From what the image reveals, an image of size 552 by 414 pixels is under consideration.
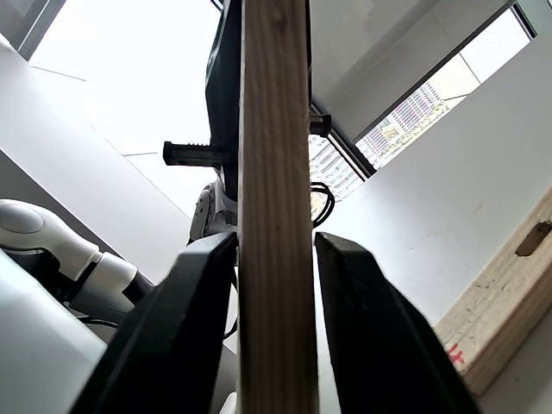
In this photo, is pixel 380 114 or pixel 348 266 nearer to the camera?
pixel 348 266

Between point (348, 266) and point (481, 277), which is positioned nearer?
point (348, 266)

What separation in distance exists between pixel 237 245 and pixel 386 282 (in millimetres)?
54

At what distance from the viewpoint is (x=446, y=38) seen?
1310 mm

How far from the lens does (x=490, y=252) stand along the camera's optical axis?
0.678 feet

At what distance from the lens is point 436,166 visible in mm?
377

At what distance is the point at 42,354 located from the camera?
0.516 ft

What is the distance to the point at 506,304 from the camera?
5.73 inches

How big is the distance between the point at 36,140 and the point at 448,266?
1.34 meters

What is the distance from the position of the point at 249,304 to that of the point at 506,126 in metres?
0.41

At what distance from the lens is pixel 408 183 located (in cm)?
39.9

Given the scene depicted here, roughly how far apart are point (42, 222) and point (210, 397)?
0.30m

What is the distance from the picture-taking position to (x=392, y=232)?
12.93 inches

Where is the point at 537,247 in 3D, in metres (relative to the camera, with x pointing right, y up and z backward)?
(0.158, -0.015, -0.157)

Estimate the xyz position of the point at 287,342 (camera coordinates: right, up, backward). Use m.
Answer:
(0.004, -0.038, -0.083)

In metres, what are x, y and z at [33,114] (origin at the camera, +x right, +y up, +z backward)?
(-0.994, 0.443, -1.061)

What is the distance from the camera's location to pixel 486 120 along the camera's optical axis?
1.218 feet

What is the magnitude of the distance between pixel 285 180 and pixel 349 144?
1.45 m

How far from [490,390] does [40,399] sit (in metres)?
0.25

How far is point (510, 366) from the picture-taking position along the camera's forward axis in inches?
5.44

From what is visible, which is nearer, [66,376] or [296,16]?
[296,16]

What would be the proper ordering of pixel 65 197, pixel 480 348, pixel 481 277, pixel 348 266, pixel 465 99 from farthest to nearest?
pixel 65 197, pixel 465 99, pixel 481 277, pixel 480 348, pixel 348 266

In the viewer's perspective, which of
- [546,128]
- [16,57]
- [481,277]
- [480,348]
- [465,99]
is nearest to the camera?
[480,348]
